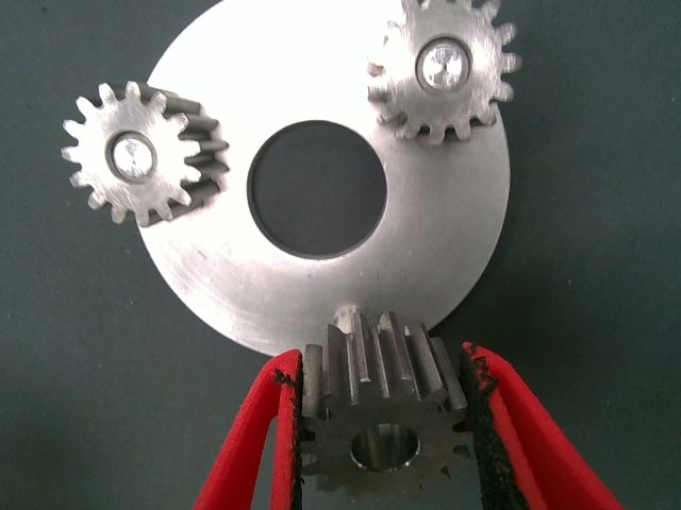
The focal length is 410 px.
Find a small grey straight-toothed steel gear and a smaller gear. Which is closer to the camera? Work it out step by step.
Small grey straight-toothed steel gear: pixel (384, 401), depth: about 8.2 cm
Smaller gear: pixel (145, 151), depth: about 12.0 cm
Depths: 8.2 < 12.0
Answer: small grey straight-toothed steel gear
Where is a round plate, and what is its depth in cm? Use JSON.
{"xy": [268, 66], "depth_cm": 13.6}
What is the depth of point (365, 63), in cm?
13.5
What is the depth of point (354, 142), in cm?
14.7
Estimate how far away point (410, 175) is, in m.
0.14
